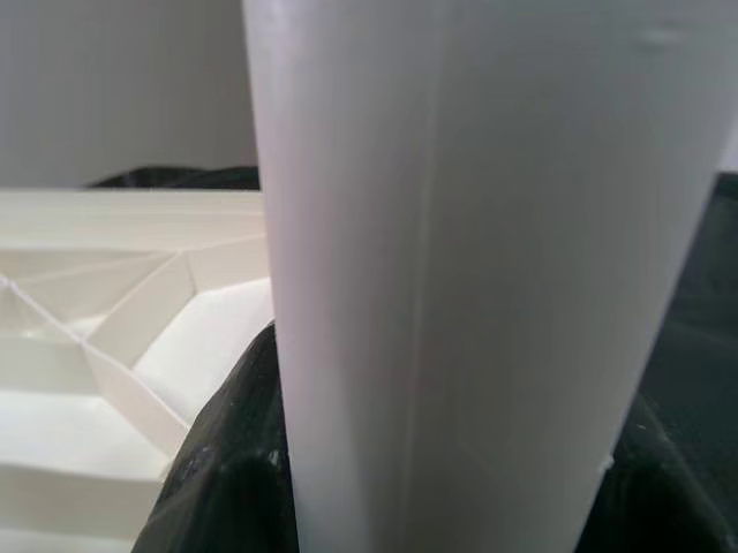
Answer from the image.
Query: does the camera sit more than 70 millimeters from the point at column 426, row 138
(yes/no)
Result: No
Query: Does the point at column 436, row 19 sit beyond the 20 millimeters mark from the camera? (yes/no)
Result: Yes
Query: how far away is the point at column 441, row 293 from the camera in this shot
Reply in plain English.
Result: 52 millimeters or so.
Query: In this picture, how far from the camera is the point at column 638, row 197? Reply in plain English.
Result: The camera is 49 millimeters from the point at column 638, row 197.
